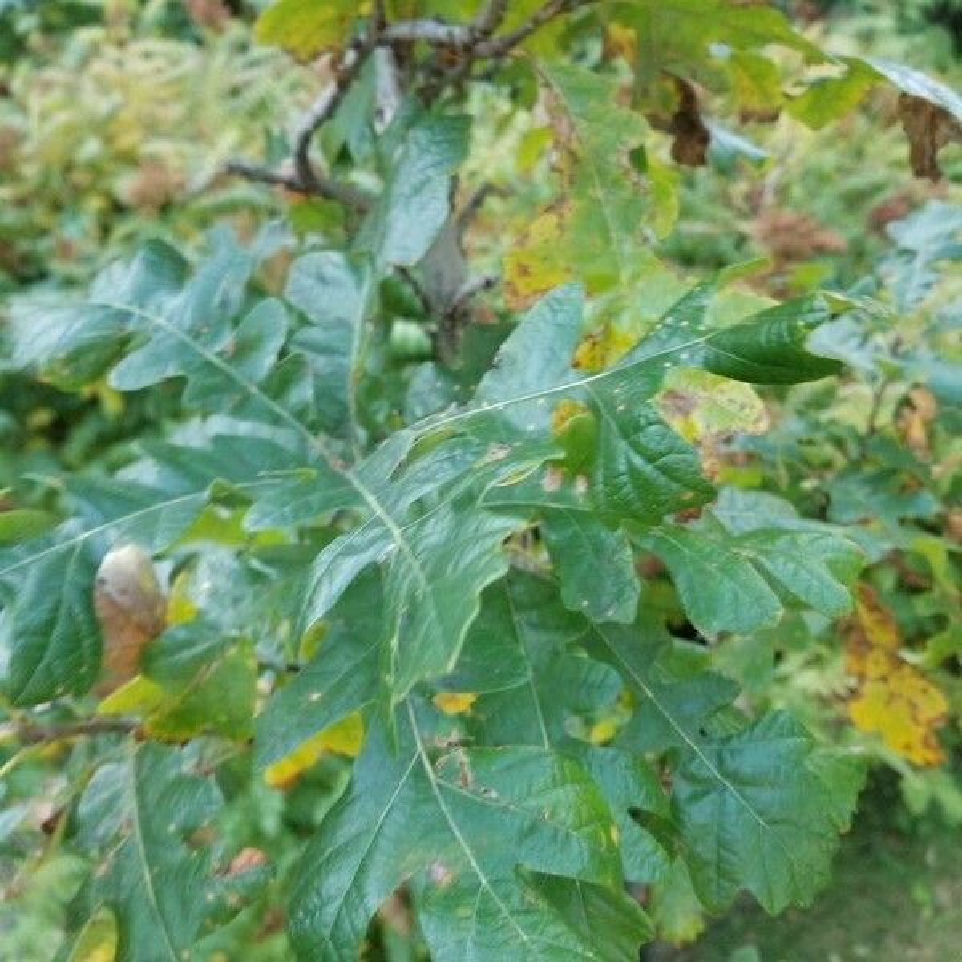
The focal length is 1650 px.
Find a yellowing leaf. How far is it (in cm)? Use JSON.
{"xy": [890, 685], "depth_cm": 83.2}
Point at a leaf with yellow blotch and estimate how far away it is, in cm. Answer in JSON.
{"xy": [592, 194], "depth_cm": 68.3}
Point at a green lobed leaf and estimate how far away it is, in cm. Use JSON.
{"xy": [149, 848], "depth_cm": 59.7}
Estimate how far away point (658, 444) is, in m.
0.530
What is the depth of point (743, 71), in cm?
72.1
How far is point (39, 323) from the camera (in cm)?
67.5
